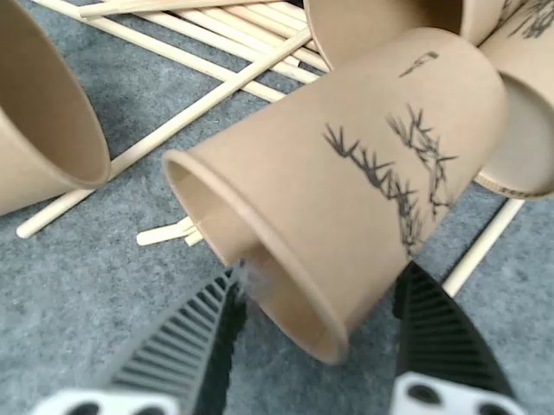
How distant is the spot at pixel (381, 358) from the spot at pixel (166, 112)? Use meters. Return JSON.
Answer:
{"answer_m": 0.136}
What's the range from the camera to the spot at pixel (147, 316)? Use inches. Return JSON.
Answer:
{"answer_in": 6.0}
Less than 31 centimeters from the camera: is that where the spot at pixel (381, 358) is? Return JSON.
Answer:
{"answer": true}
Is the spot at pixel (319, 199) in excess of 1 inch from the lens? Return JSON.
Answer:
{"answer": true}
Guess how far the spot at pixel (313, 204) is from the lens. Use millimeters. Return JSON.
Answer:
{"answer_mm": 85}
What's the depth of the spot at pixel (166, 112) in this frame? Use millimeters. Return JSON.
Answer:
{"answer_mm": 174}
